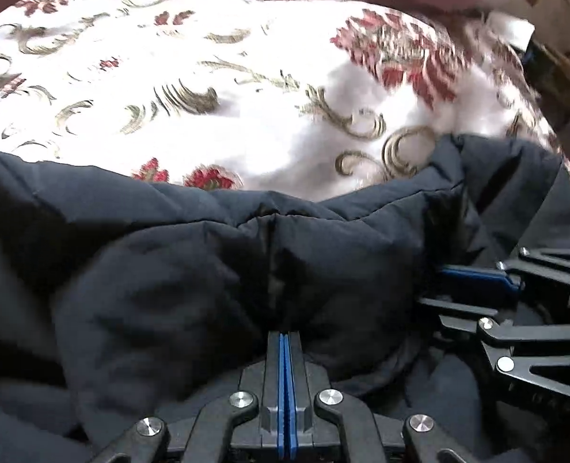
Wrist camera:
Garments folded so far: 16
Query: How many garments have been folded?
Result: 16 garments have been folded so far.
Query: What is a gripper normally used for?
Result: It is used to grasp, hold and move objects.
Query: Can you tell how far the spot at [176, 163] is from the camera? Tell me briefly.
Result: The range from the camera to the spot at [176, 163] is 6 inches.
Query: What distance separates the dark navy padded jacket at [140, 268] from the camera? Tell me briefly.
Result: From the lens, the dark navy padded jacket at [140, 268] is about 4 inches away.
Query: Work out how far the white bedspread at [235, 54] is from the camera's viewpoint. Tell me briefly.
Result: The white bedspread at [235, 54] is at a depth of 8 inches.
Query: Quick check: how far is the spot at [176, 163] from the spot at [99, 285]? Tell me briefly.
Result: The straight-line distance between the spot at [176, 163] and the spot at [99, 285] is 4 inches.
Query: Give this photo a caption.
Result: A robot gripper reaches toward a dark padded garment on floral cloth.
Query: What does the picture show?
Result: A dark padded garment lies on pale floral fabric, with a black and blue gripper at the bottom and another gripper-like device at the right.
